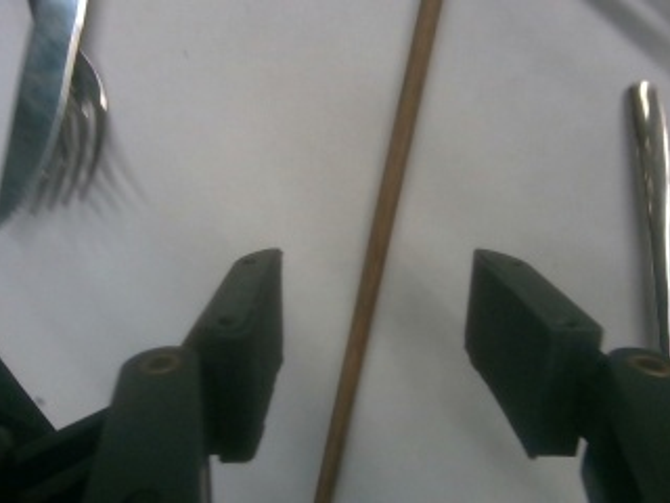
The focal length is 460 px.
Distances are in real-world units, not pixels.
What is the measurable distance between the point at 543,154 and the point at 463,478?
103mm

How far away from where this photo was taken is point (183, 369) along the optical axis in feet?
0.22

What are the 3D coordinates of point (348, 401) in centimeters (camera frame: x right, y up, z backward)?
(0.4, -4.7, -14.3)

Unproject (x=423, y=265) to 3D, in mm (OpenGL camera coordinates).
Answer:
(28, -4, -143)

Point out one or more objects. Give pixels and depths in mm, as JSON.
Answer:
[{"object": "chopstick", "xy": [384, 229], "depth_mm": 144}, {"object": "metal utensil handle", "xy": [656, 210], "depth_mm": 137}]

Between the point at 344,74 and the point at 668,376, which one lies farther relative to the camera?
the point at 344,74

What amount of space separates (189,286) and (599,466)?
4.84 inches

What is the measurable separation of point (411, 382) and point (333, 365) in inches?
0.97

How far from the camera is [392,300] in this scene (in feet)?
0.47

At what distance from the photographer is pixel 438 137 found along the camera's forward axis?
14.5 cm

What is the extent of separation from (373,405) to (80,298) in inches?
4.09

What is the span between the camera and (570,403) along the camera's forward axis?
0.07 m

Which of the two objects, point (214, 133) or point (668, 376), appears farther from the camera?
point (214, 133)

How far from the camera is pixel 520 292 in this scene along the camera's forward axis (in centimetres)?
8.1

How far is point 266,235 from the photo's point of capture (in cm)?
14.8

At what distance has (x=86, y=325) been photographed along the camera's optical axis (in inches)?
6.01

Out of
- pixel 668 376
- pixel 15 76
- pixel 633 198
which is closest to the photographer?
pixel 668 376

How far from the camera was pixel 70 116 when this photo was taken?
153 millimetres
